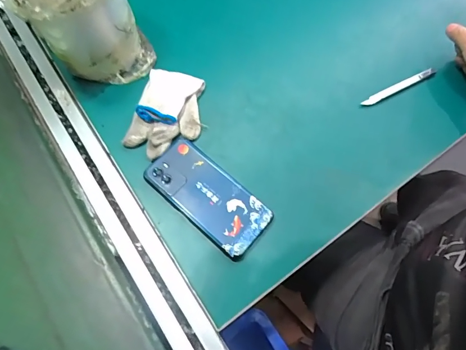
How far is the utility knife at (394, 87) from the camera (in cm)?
55.8
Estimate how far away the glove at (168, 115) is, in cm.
49.3
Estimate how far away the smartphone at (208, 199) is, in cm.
45.9
